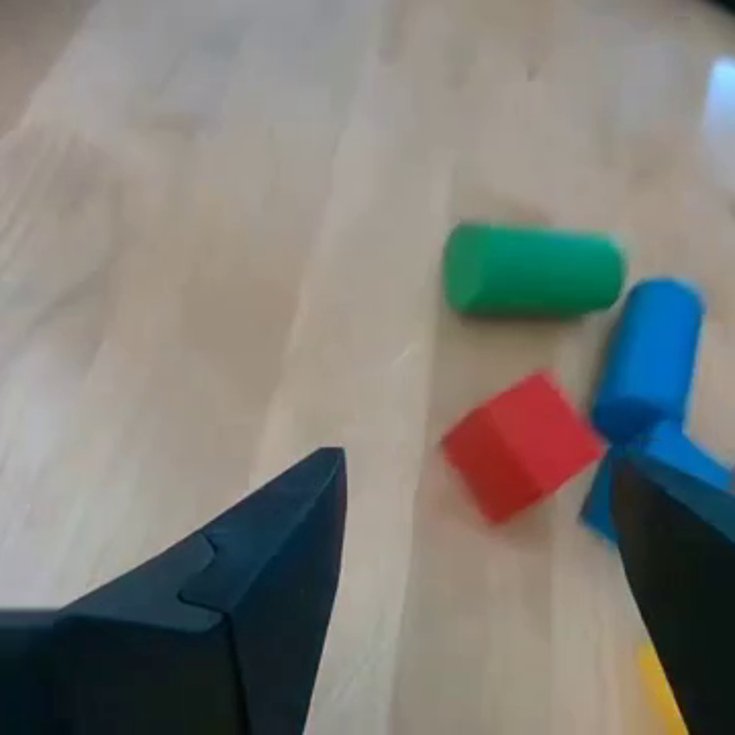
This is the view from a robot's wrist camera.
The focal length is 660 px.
Left or right: which direction should I push the blue cylinder @ (642, 399) to close its gap with the photo's centre line?
A: right
B: left
B
If the blue cylinder @ (642, 399) were packed so it is in the same image column as the green cylinder @ (523, 272), would that mean pushing it right?
A: yes
B: no
B
With columns numbered from the right edge, is the column shift that would bring the red cube @ (523, 442) to the centre negative or positive?
A: positive
B: negative
A
If objects were handed over in order from the top of the image to the bottom, which of the green cylinder @ (523, 272) or the blue cylinder @ (642, 399) would be handed over first?
A: the green cylinder
B: the blue cylinder
A
Sliding a ruler held flat across the picture from its top edge downward, which of the green cylinder @ (523, 272) or the red cube @ (523, 442) does the ruler reach first?
A: the red cube
B: the green cylinder
B
